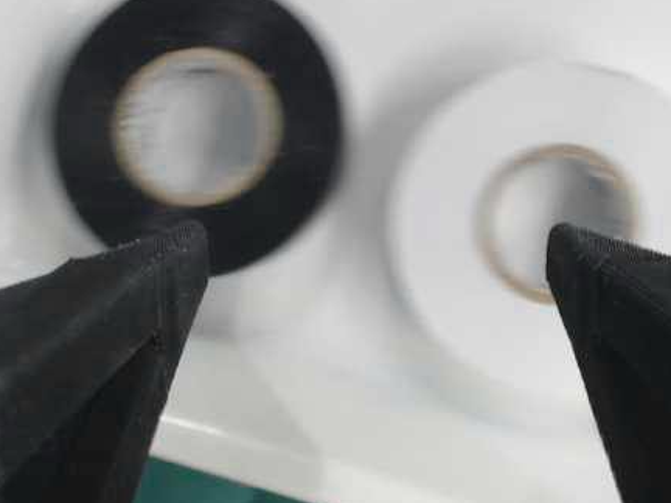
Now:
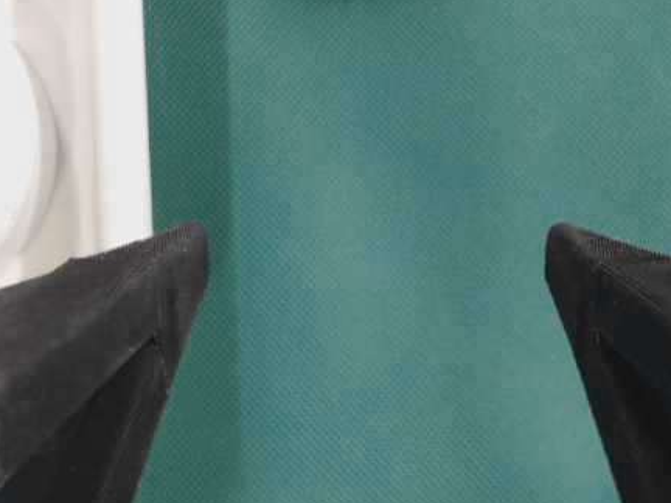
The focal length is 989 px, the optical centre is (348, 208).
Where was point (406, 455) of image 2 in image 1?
out of view
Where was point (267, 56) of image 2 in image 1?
out of view
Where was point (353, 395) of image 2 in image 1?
out of view
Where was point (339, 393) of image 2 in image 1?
out of view
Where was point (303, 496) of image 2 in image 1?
out of view
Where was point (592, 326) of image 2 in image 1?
on the gripper
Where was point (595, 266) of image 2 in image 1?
on the gripper
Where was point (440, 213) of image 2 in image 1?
out of view
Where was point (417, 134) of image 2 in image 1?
out of view
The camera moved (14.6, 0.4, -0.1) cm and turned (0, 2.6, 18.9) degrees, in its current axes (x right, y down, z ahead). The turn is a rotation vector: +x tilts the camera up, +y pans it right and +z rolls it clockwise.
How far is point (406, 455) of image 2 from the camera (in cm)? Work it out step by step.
In image 1: out of view, so can't triangulate
Depth by eye ≈ 24.2 cm
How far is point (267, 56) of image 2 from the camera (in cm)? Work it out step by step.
In image 1: out of view, so can't triangulate
Depth by eye ≈ 24.5 cm
